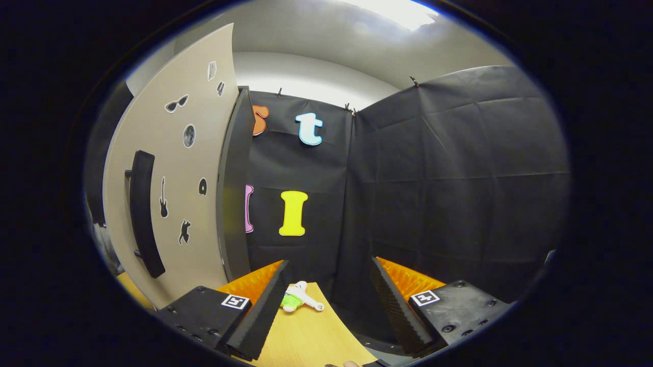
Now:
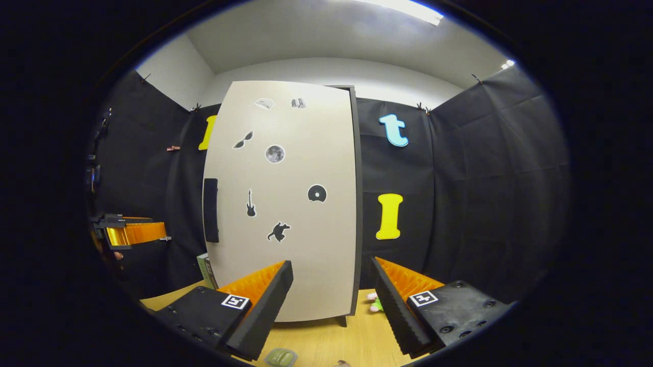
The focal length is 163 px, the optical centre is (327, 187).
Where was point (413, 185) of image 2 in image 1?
[321, 184]
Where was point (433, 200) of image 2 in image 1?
[343, 200]
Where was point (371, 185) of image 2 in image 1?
[274, 182]
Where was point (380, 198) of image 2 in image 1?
[283, 194]
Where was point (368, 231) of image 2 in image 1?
[268, 226]
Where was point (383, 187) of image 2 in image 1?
[288, 184]
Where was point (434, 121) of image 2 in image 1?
[358, 122]
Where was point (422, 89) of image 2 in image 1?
[355, 89]
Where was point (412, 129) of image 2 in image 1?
[330, 129]
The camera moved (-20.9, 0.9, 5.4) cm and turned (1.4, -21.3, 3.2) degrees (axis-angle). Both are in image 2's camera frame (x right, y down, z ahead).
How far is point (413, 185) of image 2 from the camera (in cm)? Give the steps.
Match in image 1: (321, 184)
Lens distortion: too large to triangulate
Depth by eye ~ 94.5 cm
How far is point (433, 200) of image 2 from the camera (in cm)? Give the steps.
Match in image 1: (343, 200)
Lens distortion: too large to triangulate
Depth by eye ~ 94.2 cm
